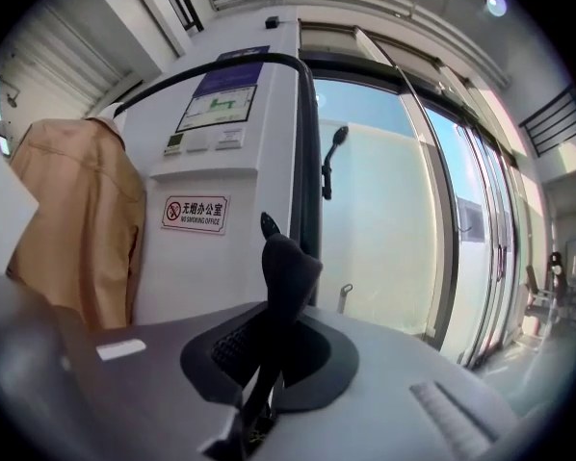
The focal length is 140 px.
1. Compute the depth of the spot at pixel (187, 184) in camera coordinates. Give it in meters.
0.425 meters
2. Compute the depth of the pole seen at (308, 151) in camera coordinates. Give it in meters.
0.162 meters
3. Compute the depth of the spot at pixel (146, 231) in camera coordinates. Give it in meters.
0.407 meters
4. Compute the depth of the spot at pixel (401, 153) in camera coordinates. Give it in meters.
0.781 meters
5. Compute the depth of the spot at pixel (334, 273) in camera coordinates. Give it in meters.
0.703 meters
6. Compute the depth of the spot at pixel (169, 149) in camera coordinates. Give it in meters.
0.388 meters
